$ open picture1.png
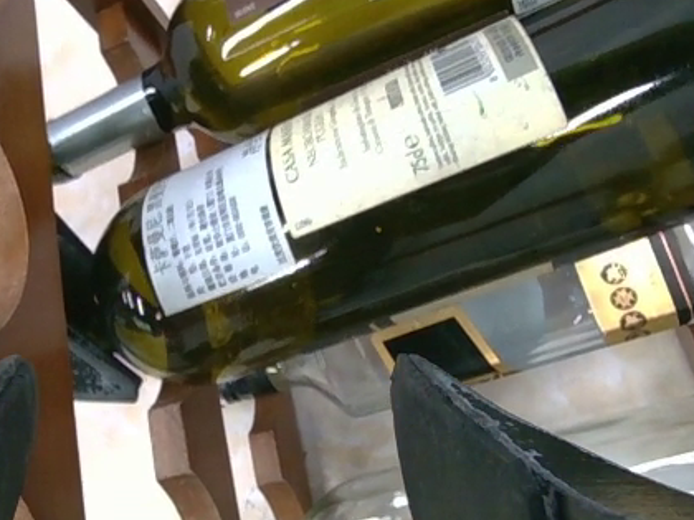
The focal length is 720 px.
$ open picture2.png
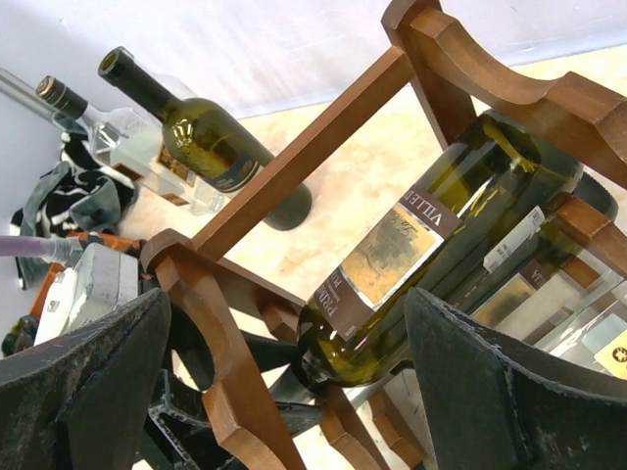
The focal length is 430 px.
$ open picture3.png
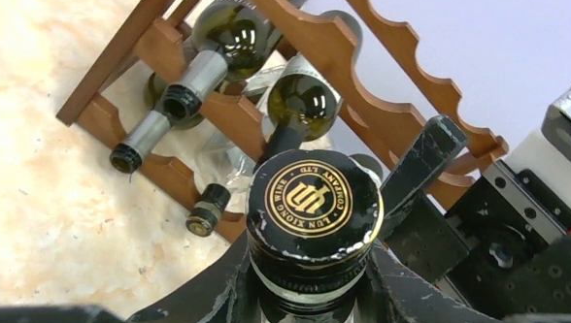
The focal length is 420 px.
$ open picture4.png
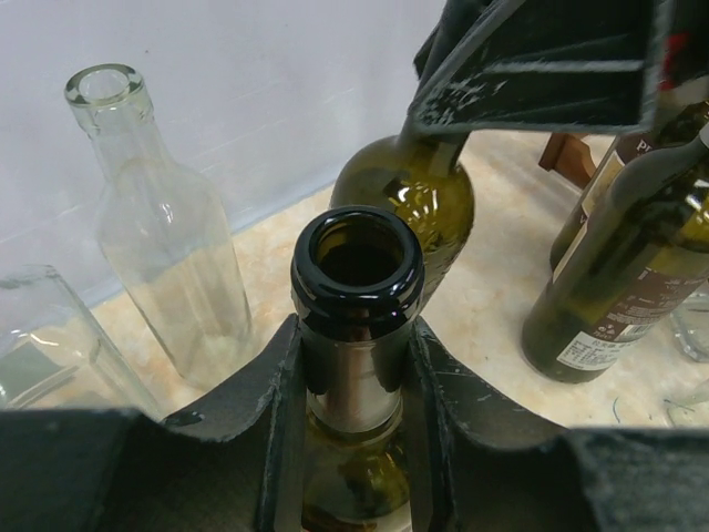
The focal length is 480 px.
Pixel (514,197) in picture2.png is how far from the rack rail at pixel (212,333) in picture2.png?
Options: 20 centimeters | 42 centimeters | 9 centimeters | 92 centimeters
20 centimeters
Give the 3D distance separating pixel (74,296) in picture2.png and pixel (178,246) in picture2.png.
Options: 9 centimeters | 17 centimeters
9 centimeters
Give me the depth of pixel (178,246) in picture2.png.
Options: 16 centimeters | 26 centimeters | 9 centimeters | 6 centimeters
26 centimeters
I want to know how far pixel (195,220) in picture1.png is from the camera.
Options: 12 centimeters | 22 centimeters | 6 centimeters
22 centimeters
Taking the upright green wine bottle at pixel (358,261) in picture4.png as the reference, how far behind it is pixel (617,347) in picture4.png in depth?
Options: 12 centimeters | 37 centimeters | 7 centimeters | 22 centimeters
22 centimeters
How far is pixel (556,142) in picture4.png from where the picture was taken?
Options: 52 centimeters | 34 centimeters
52 centimeters
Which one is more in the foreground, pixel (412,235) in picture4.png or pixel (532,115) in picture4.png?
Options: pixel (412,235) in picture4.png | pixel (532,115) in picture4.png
pixel (412,235) in picture4.png
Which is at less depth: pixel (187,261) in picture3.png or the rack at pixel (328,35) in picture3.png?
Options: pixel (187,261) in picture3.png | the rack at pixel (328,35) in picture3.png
the rack at pixel (328,35) in picture3.png
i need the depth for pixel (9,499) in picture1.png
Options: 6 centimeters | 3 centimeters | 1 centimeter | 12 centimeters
12 centimeters
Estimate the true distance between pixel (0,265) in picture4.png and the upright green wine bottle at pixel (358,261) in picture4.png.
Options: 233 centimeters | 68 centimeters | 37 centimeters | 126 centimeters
37 centimeters
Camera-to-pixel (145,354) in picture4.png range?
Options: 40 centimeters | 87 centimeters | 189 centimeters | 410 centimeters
40 centimeters
